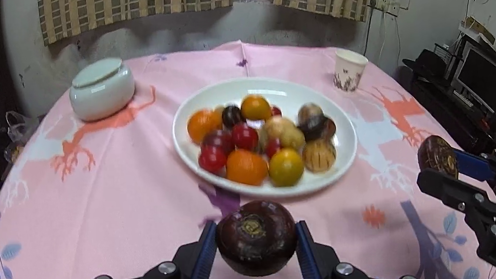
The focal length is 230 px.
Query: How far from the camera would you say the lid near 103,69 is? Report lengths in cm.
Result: 30.7 cm
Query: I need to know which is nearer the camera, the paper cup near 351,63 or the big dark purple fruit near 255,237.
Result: the big dark purple fruit
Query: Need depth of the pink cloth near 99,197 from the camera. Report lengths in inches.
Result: 9.0 in
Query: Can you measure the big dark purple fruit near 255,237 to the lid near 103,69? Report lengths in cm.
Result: 40.0 cm
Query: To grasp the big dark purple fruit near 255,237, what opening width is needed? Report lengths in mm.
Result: 40 mm
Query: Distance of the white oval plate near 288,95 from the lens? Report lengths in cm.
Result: 37.8 cm
